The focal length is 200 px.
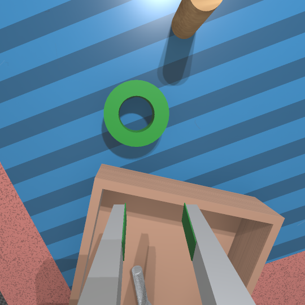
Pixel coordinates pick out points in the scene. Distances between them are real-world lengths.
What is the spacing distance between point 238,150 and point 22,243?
25.4 centimetres

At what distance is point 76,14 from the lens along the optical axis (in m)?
0.169

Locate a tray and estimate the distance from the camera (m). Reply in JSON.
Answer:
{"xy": [166, 235], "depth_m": 0.223}

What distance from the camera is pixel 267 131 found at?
213mm

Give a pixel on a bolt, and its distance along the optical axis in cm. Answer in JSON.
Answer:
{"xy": [140, 286], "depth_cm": 21.6}

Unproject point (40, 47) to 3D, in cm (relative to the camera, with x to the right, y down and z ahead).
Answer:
(-10.1, -9.4, 17.0)

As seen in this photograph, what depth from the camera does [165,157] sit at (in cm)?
20.6

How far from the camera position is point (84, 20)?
17.0 cm

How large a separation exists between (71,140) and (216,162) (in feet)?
0.494

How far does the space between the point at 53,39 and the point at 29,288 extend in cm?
27.2

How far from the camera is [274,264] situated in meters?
0.251

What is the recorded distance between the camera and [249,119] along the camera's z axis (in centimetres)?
20.8

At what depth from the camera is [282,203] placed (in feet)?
0.766

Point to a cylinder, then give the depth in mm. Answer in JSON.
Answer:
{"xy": [192, 16], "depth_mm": 142}

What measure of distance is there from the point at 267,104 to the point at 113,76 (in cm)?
15.3

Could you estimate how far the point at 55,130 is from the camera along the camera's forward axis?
0.187m

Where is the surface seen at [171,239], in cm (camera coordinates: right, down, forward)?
(2.1, 9.7, 22.5)
